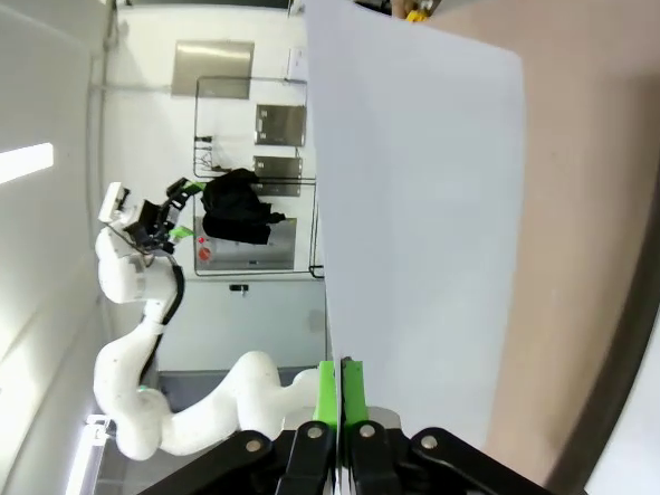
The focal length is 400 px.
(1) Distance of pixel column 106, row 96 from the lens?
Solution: About 366.3 cm.
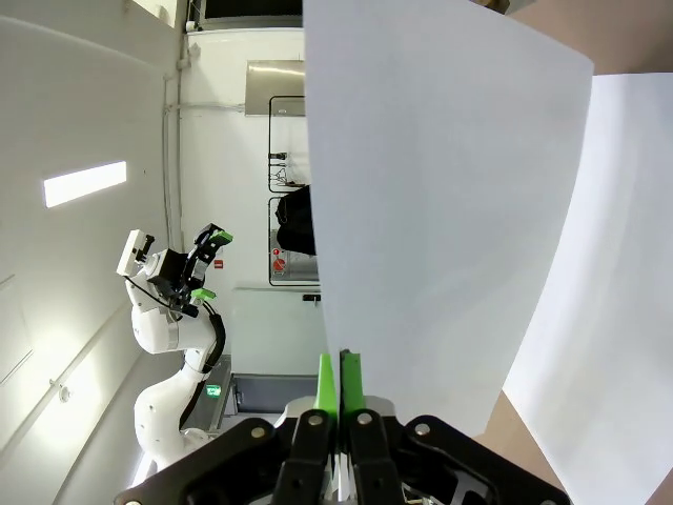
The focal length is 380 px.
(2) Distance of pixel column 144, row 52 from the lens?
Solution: About 280.2 cm.
